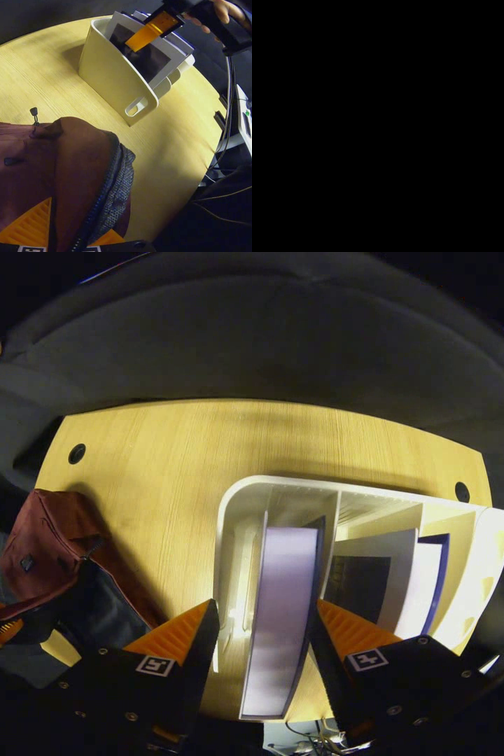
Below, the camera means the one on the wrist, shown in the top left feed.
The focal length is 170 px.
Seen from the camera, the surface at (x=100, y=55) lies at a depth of 0.331 meters.
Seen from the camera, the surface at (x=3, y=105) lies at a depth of 0.303 meters.
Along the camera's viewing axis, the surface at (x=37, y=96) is 0.354 meters out.
